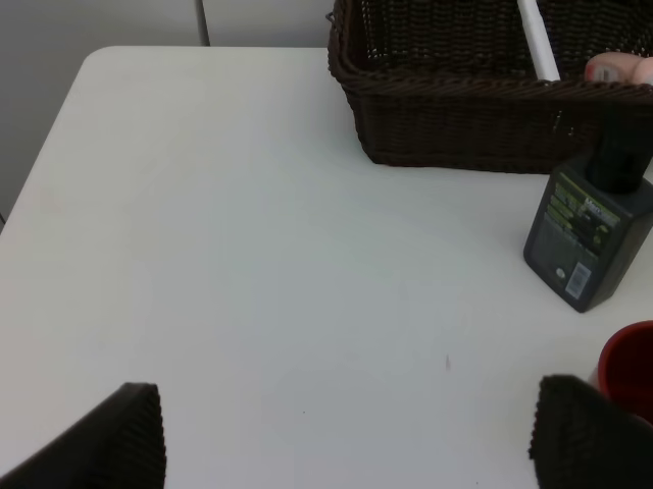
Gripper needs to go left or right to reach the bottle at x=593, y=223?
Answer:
right
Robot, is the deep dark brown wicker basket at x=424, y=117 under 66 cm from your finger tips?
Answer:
yes
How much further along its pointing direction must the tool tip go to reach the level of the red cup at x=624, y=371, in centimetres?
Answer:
about 20.7 cm
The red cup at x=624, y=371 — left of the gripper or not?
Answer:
no
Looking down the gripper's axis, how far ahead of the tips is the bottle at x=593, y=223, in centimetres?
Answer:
about 27.1 cm
